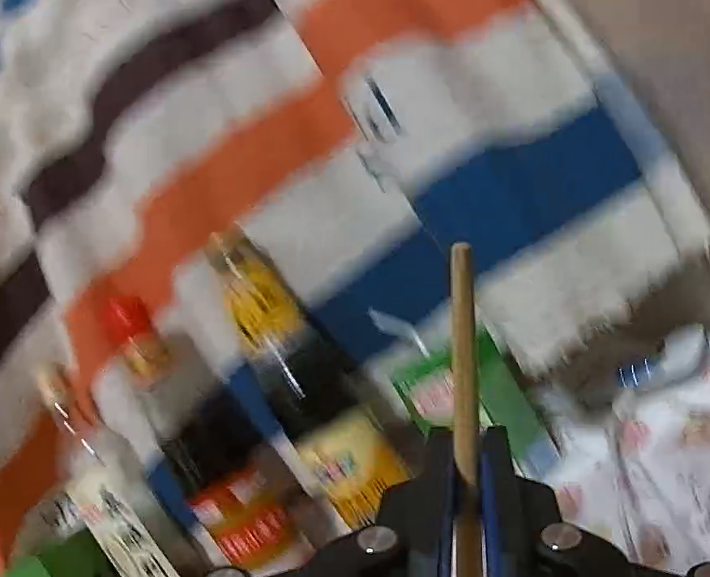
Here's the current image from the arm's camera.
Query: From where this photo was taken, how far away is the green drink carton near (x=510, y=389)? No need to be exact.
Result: 30 centimetres
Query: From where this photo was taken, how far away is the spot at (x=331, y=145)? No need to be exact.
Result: 36 centimetres
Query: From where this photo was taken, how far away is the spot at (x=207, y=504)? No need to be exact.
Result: 32 centimetres
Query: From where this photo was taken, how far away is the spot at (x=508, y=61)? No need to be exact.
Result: 28 centimetres
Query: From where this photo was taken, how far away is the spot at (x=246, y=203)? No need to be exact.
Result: 36 centimetres
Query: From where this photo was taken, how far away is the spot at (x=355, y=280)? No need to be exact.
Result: 36 centimetres
